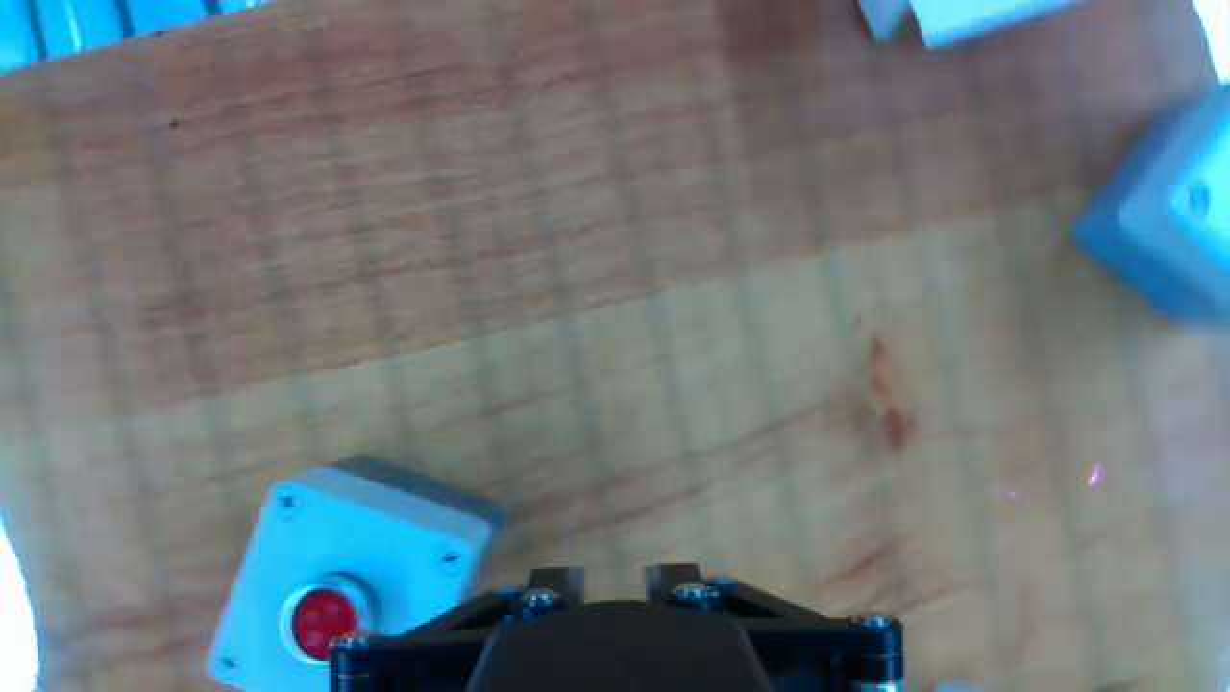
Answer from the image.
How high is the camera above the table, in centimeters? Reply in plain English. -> The lens's height over the table is 38.7 cm.
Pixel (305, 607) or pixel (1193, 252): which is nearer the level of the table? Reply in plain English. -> The one that's lower is pixel (1193, 252).
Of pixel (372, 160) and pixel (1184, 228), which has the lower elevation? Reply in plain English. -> The one that's lower is pixel (372, 160).
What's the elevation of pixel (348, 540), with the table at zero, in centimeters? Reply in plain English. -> Relative to the table, the height of pixel (348, 540) is 8.4 cm.
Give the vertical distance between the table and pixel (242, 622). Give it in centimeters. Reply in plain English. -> Relative to the table, the height of pixel (242, 622) is 8.4 cm.
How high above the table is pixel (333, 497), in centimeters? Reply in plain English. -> Measured up from the table, pixel (333, 497) is at 8.3 cm.
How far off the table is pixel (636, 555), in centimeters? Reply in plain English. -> Measured up from the table, pixel (636, 555) is at 0.0 cm.
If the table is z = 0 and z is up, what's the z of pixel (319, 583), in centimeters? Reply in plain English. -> Measured up from the table, pixel (319, 583) is at 9.4 cm.
